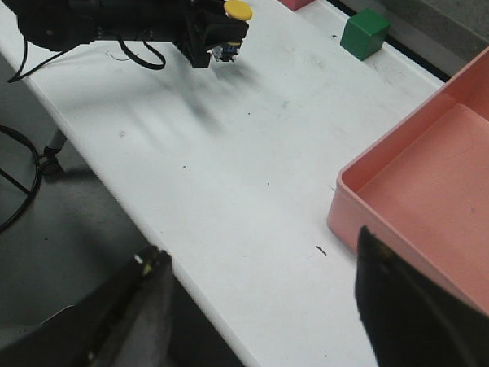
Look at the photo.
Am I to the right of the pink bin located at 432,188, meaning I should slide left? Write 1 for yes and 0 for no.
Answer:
0
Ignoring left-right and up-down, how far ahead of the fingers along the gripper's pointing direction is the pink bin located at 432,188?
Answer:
About 357 mm.
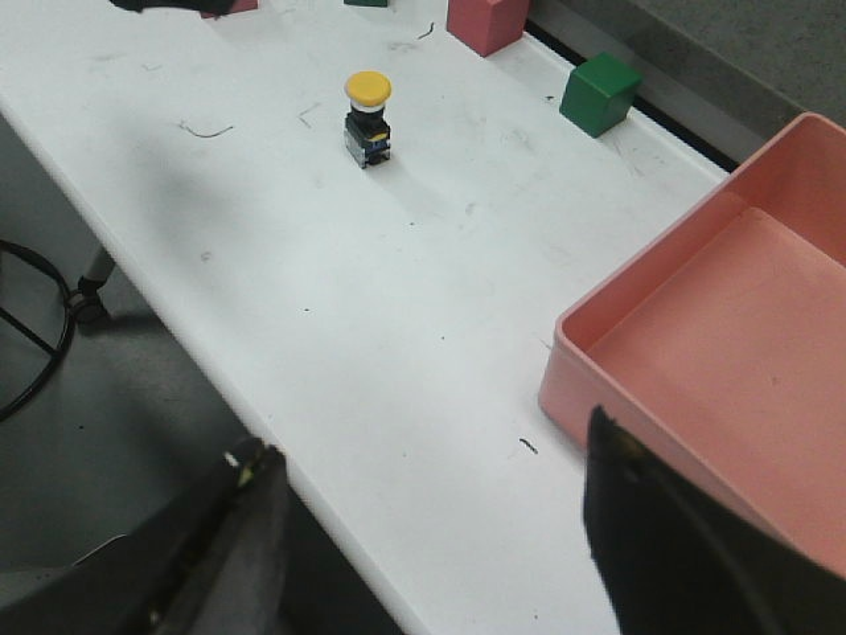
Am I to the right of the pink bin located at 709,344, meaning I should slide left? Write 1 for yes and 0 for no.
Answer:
0
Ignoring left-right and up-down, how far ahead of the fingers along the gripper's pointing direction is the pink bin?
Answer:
About 359 mm.
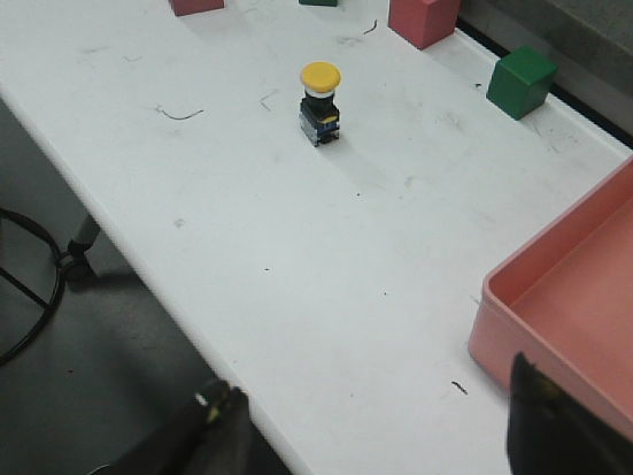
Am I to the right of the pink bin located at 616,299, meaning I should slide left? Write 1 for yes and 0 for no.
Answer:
0
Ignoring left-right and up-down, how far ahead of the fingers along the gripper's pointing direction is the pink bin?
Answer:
About 358 mm.
